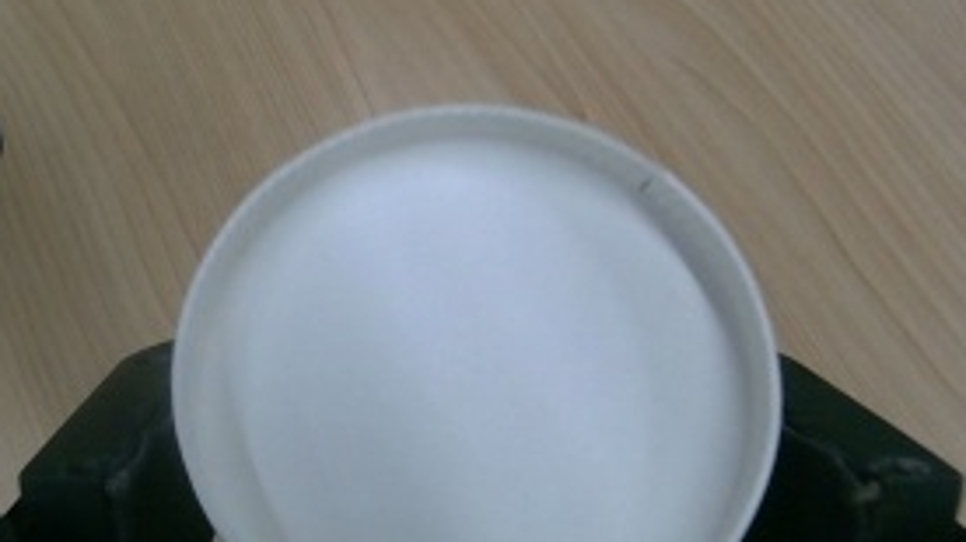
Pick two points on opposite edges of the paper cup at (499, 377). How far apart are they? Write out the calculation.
Actual span: about 5.7 cm
Endpoints: (218, 534), (732, 248)
Apparent span = sqrt((732 - 218)^2 + (534 - 248)^2) = 588 px
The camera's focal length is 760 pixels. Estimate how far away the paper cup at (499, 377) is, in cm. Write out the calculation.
Distance from the camera = focal length * actual span / apparent span = 760 * 5.7 / 588 = 7.4 cm
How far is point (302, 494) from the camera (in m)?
0.072
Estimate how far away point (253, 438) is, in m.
0.074
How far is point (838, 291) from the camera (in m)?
0.264
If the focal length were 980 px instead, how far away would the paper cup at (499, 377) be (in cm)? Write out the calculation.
Distance from the camera = focal length * actual span / apparent span = 980 * 5.7 / 588 = 9.5 cm
